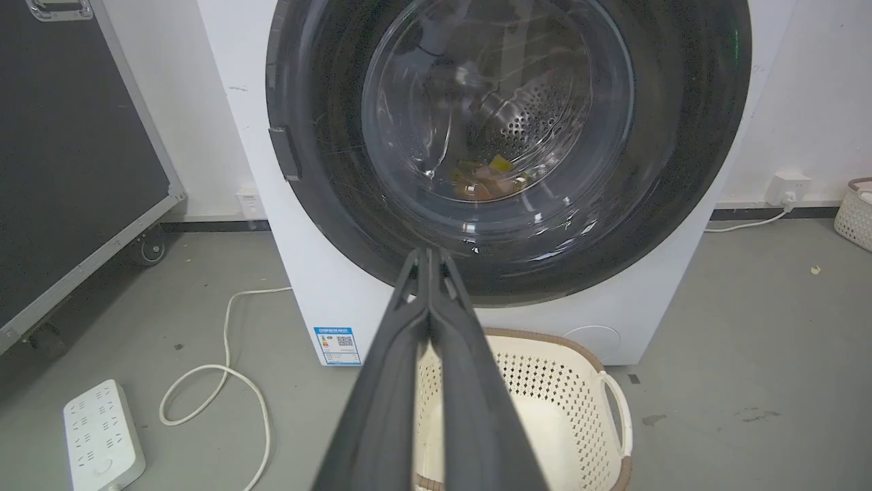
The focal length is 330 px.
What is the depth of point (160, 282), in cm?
94.5
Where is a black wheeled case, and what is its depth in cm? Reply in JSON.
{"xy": [68, 171], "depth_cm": 71.2}
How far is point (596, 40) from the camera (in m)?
0.34
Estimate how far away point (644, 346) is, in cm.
58.3
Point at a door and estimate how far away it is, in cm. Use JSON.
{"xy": [682, 171], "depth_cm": 35.5}
